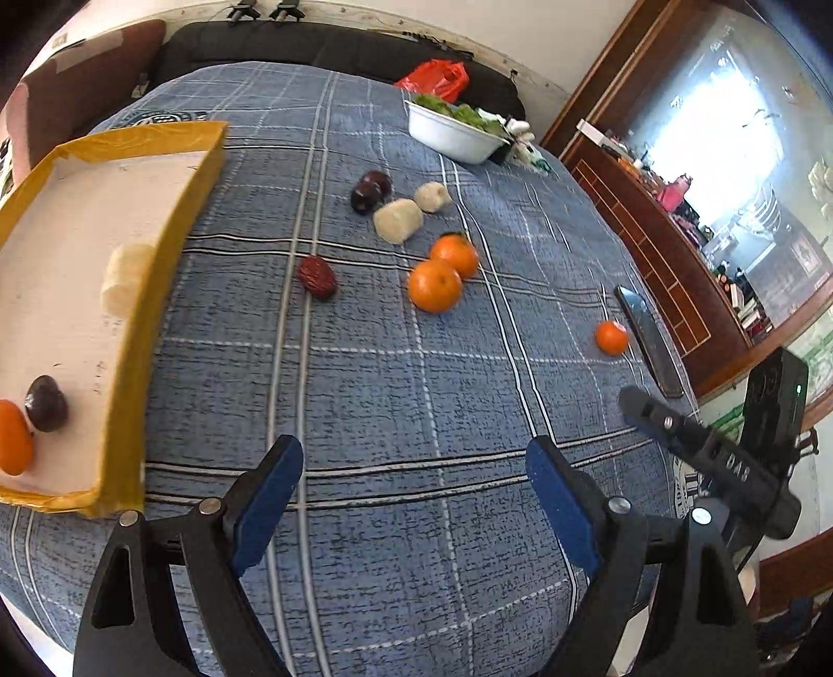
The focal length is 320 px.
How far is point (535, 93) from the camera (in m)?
1.272
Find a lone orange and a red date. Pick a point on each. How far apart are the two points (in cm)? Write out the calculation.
Lone orange: at (612, 337), depth: about 26.0 cm
Red date: at (318, 277), depth: about 18.0 cm
Gap in the image plane: about 24.4 cm
Depth gap = 26.0 - 18.0 = 8.0 cm
Straight-line distance = sqrt(gap in the image plane^2 + depth gap^2) = sqrt(24.4^2 + 8.0^2) = 25.7 cm
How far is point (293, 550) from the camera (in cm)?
10.8
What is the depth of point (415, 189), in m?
0.298
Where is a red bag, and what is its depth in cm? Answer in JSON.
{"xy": [438, 78], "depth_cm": 79.2}
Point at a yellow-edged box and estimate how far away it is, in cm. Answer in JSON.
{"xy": [172, 261], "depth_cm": 14.1}
